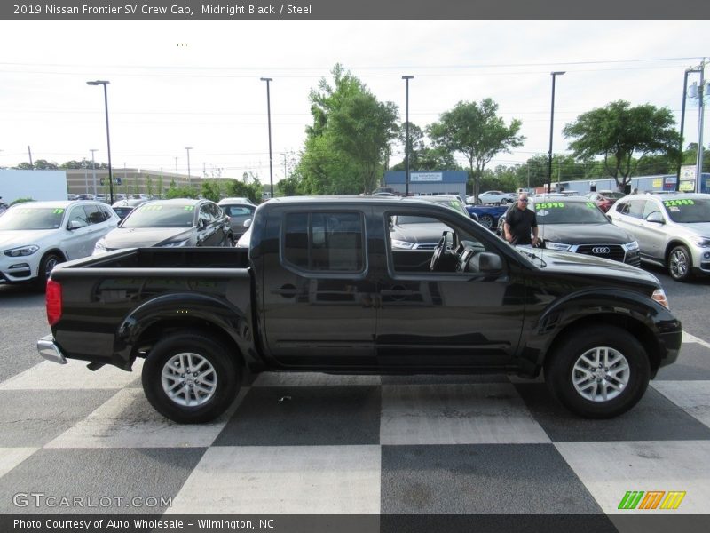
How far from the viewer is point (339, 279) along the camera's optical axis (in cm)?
408

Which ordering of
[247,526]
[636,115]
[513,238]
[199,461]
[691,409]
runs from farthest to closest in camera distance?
[636,115] → [513,238] → [691,409] → [199,461] → [247,526]

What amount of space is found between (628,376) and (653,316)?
52cm

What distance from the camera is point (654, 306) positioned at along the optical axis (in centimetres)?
407

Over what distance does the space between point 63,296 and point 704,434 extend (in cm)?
517

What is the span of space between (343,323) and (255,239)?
39.5 inches

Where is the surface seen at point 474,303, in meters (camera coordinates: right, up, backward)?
(0.96, -0.30, -4.06)

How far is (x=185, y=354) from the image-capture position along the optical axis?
414 cm

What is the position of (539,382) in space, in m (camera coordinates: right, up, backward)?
(1.84, -1.15, -5.05)

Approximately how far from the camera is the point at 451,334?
410 cm

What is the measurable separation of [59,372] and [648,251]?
1088cm

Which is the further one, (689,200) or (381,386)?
(689,200)

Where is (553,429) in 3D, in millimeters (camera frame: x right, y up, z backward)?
(1569, -1289, -4008)

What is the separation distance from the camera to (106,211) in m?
12.4

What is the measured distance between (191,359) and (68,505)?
51.5 inches

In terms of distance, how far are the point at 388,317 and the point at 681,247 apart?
8.34m

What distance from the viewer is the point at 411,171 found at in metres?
58.7

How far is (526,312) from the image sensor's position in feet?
13.3

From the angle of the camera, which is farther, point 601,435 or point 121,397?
point 121,397

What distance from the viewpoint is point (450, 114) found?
5191 centimetres

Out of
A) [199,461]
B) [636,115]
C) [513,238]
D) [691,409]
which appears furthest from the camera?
[636,115]

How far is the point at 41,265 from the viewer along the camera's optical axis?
9609mm

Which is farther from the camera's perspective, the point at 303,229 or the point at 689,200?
the point at 689,200
